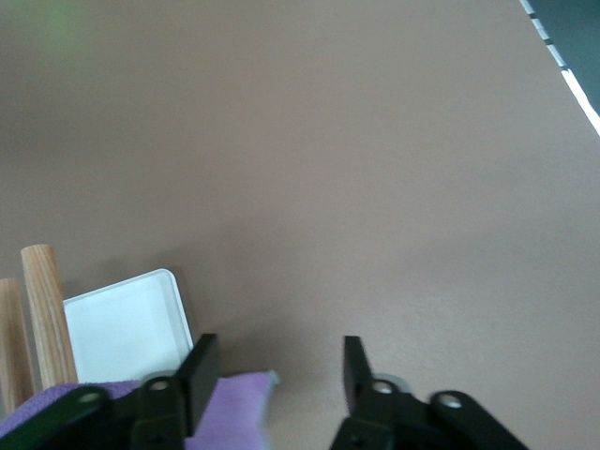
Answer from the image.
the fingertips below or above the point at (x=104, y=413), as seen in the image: above
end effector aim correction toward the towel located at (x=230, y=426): left by 4 centimeters, then down by 7 centimeters
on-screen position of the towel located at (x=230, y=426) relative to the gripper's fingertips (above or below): below
